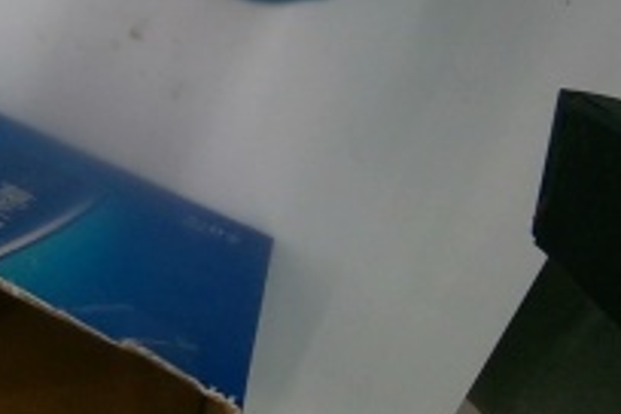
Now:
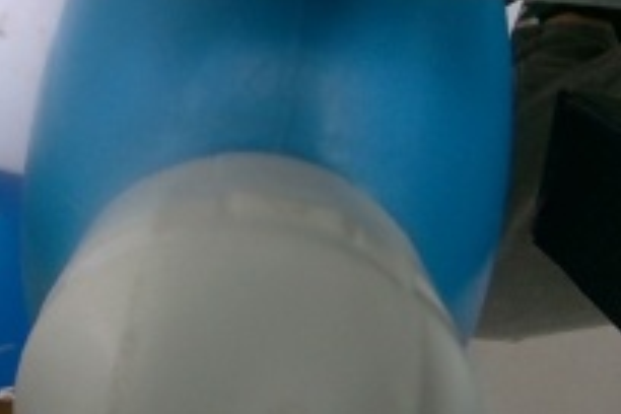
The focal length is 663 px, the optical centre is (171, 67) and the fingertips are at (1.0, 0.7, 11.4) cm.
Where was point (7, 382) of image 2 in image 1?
[127, 334]
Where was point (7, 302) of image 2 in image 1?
[121, 267]
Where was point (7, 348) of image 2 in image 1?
[122, 308]
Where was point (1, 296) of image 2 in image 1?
[116, 261]
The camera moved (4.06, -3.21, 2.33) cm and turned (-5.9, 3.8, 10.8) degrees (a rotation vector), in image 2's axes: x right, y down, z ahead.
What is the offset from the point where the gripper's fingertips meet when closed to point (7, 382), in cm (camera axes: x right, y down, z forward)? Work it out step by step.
Same point in image 1: (127, 334)
Lens distortion: small
Without the rotation = (127, 334) rotated by (5.9, -3.8, -10.8) degrees = (128, 266)
Shift in x = 128 - 7 = 121 px
Pixels from centre = 128 - 171 = -43 px
Depth = (focal length · move right - pixels from centre · move ahead) / shift = (663 · 4.06 - (-43) · 2.33) / 121 = (2691.78 - (-100.19)) / 121 = 2791.97 / 121 = 23.1 cm
Right of the camera = (x - centre x) · depth / focal length = (7 - 171) · 23.1 / 663 = -5.7 cm
Down from the camera = (y - centre y) · depth / focal length = (382 - 67) · 23.1 / 663 = 11.0 cm
Offset = (right, down, depth) - fingertips = (-5.7, 11.0, 23.1) - (1.0, 0.7, 11.4) = (-6.7, 10.3, 11.7) cm
Between the fingers? no
